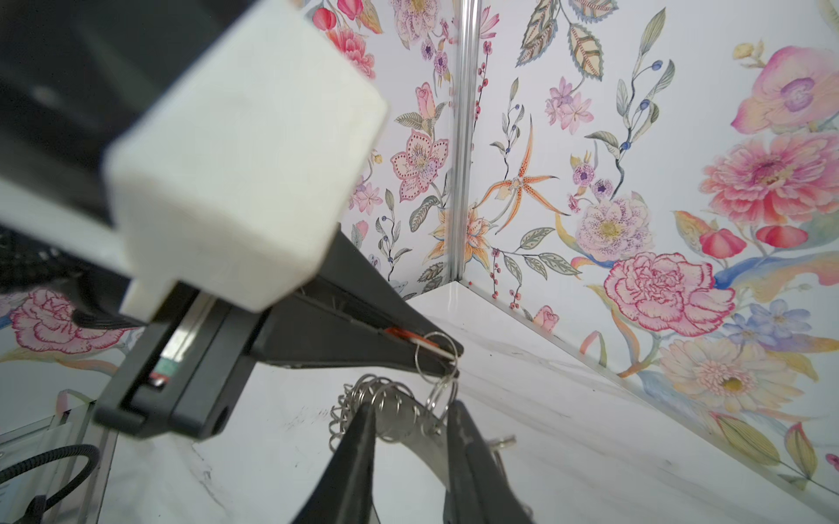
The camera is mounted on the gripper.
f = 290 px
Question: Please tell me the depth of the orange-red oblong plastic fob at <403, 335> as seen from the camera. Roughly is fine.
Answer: 0.11 metres

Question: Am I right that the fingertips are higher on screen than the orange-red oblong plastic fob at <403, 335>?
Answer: no

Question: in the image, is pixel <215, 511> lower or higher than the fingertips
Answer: lower

